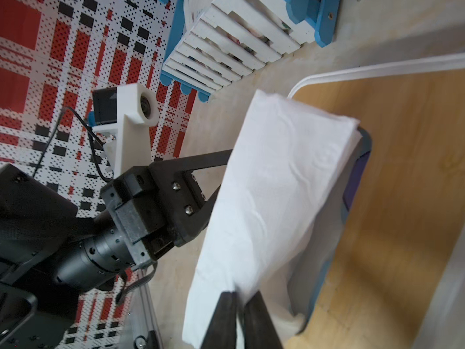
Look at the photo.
Is the round-cornered tissue box at (431,61) sitting left or right of the fingertips? Answer: right
How far should I advance the hand so its fingertips are level with the round-cornered tissue box at (431,61), in meters? No need to be exact. Answer: 0.05 m
camera view, up or down, to get the fingers pointed at the round-cornered tissue box at (431,61) Answer: up
